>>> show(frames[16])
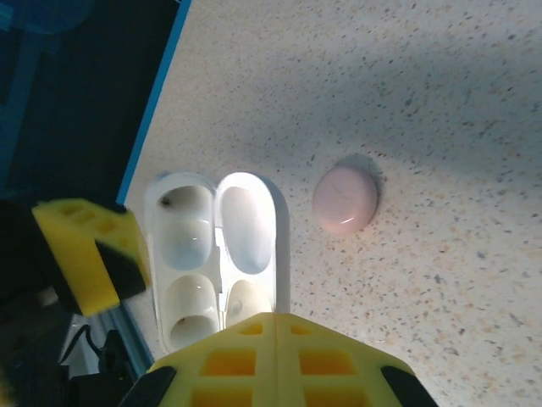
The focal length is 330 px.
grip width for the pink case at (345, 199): 4.7 centimeters.
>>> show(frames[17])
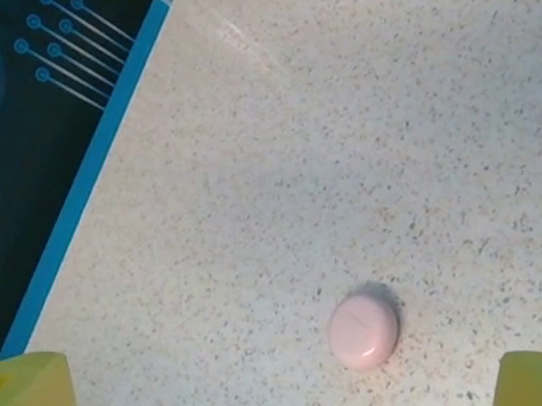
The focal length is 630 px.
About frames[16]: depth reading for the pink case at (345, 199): 22.3 centimeters.
